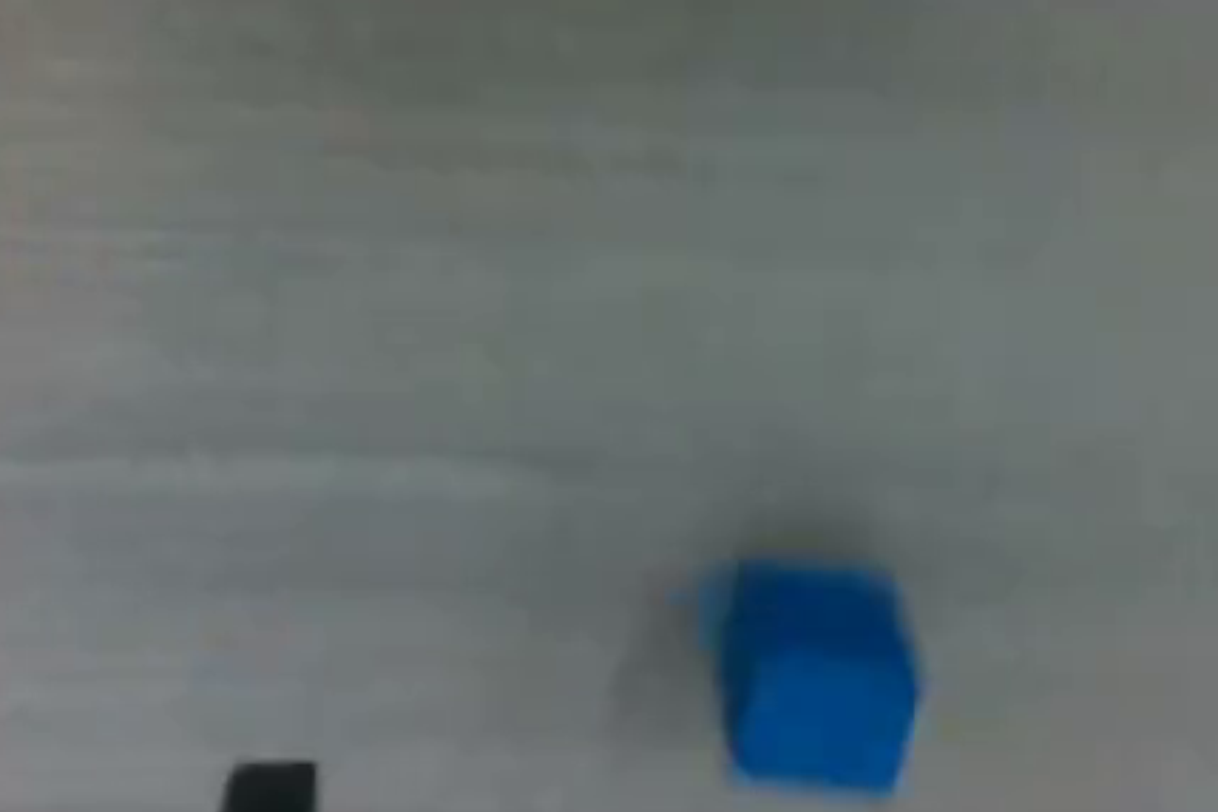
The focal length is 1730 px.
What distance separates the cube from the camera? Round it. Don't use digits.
twenty-seven centimetres
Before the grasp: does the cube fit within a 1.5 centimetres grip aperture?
nope
